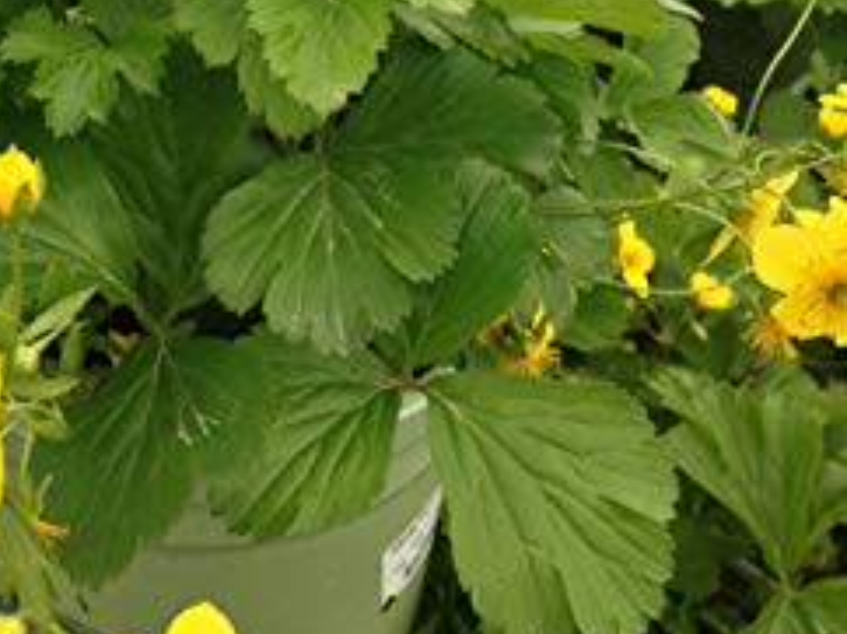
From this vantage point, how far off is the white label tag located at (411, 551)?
Its depth is about 77.3 cm.

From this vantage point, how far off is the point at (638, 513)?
Its depth is about 66.6 cm.

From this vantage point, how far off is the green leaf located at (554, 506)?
Its depth is about 66.6 cm.

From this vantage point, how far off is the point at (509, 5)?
Its depth is about 69.1 cm.

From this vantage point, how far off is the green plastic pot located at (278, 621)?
Its depth is about 73.7 cm.

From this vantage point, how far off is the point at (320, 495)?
Its depth is about 66.1 cm.

